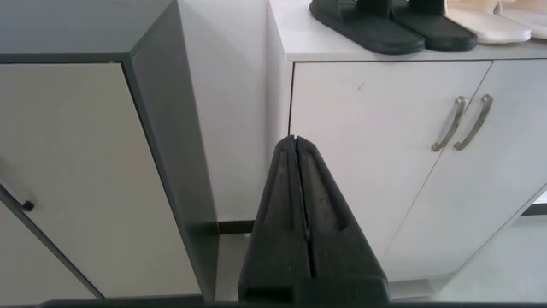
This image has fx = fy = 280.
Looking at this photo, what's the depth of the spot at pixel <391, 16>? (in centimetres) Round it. The spot at pixel <391, 16> lies at roughly 35 cm from the camera.
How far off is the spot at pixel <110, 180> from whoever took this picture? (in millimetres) The range from the camera to the spot at pixel <110, 180> is 402 mm.
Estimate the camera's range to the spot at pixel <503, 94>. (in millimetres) The spot at pixel <503, 94> lies at roughly 361 mm from the camera.
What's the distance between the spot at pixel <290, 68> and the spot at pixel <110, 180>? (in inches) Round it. The 3D distance between the spot at pixel <290, 68> and the spot at pixel <110, 180> comes to 12 in.
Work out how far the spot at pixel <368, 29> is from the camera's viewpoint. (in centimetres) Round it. In camera coordinates, the spot at pixel <368, 29> has a depth of 32 cm.
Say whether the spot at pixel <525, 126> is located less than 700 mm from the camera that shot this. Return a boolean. True
